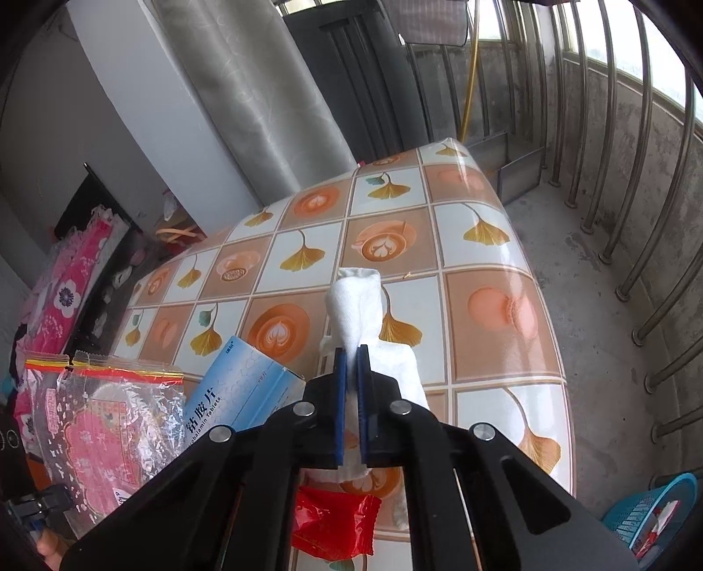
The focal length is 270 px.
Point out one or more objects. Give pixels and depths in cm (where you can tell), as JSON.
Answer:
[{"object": "white crumpled tissue", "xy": [356, 302], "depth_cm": 12.9}, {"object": "blue plastic basket", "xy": [646, 511]}, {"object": "table", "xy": [483, 272], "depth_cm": 20.7}, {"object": "blue tablet box", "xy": [237, 390], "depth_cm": 17.9}, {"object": "red wrapper", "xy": [333, 518], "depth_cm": 11.3}]

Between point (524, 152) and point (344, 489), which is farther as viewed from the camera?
point (524, 152)

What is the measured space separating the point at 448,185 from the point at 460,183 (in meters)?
0.016

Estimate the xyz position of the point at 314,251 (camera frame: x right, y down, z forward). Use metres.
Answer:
(-0.038, -0.043, 0.297)

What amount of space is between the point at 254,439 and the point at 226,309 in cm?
24.4

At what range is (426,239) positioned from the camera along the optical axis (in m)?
0.253

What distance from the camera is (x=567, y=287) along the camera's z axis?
618 mm

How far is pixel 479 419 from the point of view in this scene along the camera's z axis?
5.55 inches

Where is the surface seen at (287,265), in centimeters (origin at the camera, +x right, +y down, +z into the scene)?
(-6.9, -2.8, 29.6)

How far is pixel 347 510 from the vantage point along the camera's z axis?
112mm

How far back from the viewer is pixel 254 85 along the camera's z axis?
1.622 feet

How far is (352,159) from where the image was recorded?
0.667m

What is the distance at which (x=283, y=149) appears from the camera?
624mm

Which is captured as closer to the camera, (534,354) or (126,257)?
(534,354)

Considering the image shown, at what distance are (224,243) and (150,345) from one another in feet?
0.621

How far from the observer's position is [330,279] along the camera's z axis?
26.3 cm

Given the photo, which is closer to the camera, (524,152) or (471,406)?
(471,406)

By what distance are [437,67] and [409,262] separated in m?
1.208
